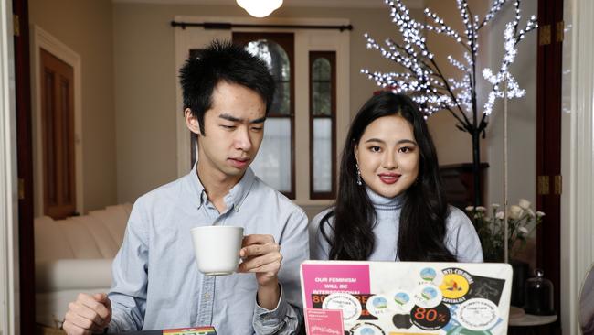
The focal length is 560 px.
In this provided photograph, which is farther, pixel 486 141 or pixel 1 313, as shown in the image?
pixel 486 141

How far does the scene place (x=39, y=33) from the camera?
3.55m

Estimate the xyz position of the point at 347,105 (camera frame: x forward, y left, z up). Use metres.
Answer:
(6.14, -0.56, 0.68)

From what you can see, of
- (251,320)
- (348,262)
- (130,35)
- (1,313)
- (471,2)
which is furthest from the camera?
(130,35)

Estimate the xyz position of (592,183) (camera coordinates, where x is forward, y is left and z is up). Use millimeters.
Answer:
(2051, -1090, -59)

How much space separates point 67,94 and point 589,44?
3.56m

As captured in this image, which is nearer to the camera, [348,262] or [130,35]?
[348,262]

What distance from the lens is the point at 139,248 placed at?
1374 mm

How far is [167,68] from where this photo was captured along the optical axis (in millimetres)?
6031

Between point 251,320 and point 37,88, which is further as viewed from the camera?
point 37,88

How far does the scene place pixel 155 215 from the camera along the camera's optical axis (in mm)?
1389

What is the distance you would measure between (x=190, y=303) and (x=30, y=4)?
2.83 metres

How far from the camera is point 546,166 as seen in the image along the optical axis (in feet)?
8.06

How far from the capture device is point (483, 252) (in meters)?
2.56

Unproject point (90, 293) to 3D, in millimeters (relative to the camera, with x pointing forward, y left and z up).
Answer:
(2445, 910, -553)

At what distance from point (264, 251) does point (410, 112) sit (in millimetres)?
684

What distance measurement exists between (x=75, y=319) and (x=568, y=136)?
188 centimetres

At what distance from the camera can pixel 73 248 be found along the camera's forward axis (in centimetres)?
312

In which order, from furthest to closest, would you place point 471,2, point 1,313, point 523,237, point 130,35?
1. point 130,35
2. point 471,2
3. point 523,237
4. point 1,313

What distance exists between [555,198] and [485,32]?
201cm

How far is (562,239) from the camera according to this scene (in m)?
2.22

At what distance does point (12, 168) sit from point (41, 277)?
0.67 meters

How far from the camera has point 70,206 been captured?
13.8 ft
